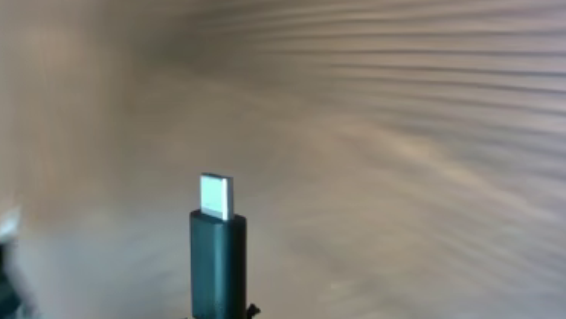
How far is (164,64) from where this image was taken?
0.382 metres

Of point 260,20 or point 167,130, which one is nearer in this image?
point 260,20

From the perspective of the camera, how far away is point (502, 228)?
20.2 cm

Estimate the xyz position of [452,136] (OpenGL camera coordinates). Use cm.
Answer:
(7.0, 0.9, -21.5)

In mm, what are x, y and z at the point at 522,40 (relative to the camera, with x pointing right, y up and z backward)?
(88, 44, -194)

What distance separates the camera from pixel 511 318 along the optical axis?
20.1cm

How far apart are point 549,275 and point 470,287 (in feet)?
0.102

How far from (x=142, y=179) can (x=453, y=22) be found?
28.8cm

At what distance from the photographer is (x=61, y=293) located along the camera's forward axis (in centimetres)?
58.8

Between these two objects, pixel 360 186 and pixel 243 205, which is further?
pixel 243 205

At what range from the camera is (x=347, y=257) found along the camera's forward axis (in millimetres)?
259

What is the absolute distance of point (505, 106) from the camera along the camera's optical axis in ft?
0.654

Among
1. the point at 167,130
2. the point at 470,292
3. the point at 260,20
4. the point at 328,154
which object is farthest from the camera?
the point at 167,130

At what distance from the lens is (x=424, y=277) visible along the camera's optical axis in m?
0.228

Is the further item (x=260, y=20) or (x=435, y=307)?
(x=260, y=20)

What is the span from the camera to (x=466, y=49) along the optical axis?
21.0 cm

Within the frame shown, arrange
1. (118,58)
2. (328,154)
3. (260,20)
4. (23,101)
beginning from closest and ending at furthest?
(328,154)
(260,20)
(118,58)
(23,101)

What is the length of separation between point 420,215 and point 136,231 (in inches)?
11.13

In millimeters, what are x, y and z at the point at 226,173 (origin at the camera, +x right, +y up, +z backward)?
(-38, -9, -330)

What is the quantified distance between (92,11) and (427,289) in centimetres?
41.3

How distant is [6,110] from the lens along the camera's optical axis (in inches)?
29.03

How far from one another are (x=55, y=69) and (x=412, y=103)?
47.4cm

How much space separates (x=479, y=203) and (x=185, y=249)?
0.230 m
